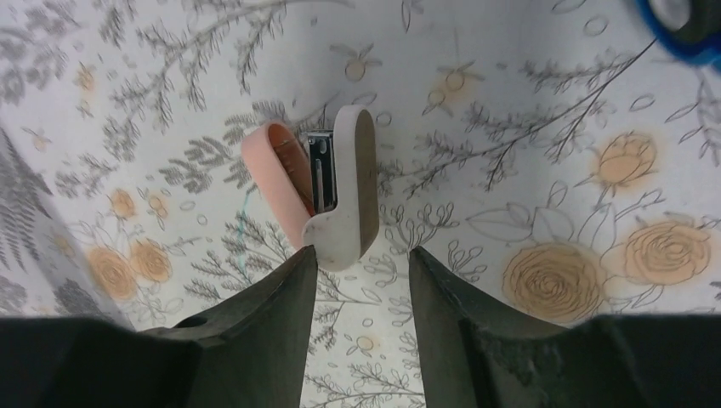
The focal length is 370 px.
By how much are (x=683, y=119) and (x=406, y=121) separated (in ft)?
0.307

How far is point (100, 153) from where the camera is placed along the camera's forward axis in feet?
0.681

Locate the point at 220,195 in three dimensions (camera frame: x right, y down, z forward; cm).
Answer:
(-7.5, -0.7, 19.1)

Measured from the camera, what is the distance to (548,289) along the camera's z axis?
155 millimetres

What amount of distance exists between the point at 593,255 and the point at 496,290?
0.135ft

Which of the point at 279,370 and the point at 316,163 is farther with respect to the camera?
the point at 316,163

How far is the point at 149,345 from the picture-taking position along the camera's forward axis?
0.040 m

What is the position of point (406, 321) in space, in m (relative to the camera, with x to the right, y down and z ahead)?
(0.021, 0.056, 0.182)

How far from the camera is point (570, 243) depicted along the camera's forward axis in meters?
0.146

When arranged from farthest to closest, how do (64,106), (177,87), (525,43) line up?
(64,106)
(177,87)
(525,43)

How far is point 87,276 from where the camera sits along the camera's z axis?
0.820 ft

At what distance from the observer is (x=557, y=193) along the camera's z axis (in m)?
0.141

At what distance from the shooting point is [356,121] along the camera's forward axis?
5.35 inches

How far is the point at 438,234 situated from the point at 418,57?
0.240 feet

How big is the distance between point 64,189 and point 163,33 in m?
0.131

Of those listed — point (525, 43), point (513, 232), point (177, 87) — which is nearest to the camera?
point (525, 43)

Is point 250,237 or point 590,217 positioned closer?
point 590,217

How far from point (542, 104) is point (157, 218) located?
204mm

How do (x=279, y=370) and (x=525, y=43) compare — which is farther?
(x=525, y=43)

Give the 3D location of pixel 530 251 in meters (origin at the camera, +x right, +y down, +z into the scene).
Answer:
(0.069, 0.018, 0.151)

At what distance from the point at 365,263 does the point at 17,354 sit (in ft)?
0.494

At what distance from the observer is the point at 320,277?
18.9cm

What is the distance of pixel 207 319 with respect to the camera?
0.076m
